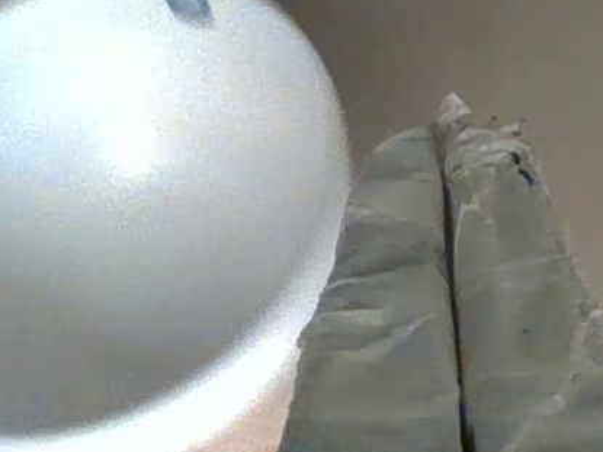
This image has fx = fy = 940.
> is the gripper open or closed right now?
it looks closed
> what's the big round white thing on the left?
it looks like a smooth, shiny white bowl or plate.
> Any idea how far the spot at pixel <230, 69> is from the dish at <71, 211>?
~6.0 cm
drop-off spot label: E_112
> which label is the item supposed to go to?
E_112
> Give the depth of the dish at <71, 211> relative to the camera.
~26.0 cm
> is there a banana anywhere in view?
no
